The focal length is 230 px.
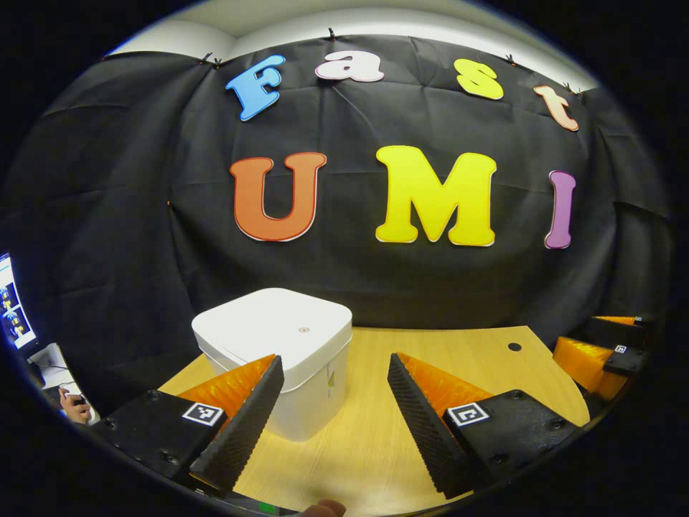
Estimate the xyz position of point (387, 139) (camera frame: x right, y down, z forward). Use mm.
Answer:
(117, -364, 536)

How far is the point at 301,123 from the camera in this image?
56.8cm

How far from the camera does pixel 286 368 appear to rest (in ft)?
0.67

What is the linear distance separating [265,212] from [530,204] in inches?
31.15

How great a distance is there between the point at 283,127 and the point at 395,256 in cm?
55.1

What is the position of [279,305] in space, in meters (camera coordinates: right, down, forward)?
(-0.103, 0.084, 0.346)

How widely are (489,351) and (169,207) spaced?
1.22 m

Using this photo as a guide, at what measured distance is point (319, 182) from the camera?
586mm

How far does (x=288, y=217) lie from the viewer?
61.2cm

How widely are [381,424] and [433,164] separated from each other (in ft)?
2.29

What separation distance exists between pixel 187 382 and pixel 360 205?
695 millimetres

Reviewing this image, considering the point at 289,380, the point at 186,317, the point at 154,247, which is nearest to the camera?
the point at 289,380

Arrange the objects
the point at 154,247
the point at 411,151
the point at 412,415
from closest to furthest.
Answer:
the point at 412,415 → the point at 411,151 → the point at 154,247

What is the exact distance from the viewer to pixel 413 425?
0.08m

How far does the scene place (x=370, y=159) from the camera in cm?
55.5

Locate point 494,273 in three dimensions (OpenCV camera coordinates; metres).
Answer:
(0.438, 0.045, 0.565)

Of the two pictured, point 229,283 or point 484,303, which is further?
point 229,283

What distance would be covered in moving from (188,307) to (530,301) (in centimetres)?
123.5

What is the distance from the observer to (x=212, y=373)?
452mm

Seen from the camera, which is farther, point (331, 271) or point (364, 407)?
point (331, 271)

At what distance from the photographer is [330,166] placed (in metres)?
0.58

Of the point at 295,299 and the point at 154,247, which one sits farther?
the point at 154,247

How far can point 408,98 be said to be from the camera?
0.50 metres
